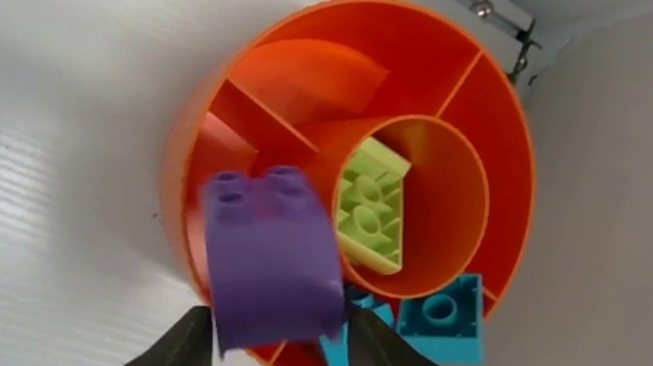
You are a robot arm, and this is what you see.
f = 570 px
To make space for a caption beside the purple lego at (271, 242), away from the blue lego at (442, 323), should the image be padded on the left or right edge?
left
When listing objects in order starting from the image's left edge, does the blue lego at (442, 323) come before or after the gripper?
after
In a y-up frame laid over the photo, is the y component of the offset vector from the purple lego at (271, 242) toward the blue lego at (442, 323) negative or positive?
negative
